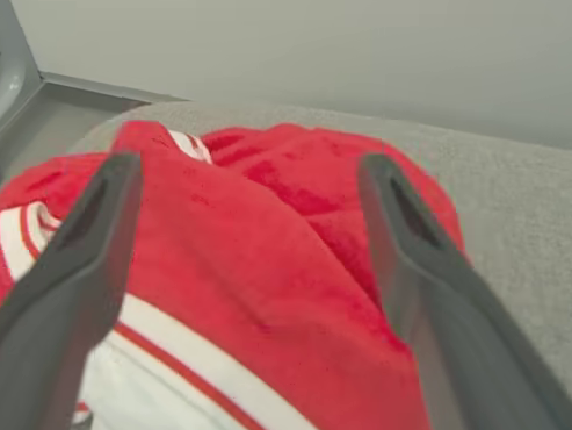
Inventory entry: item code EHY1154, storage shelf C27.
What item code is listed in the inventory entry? EHY1154
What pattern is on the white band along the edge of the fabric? The white band has a thin red stripe running along it.
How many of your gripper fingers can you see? I can see two gripper fingers.
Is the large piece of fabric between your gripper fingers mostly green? No, the fabric between my gripper fingers is mostly red.
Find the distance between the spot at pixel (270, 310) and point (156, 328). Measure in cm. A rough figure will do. About 4 centimetres
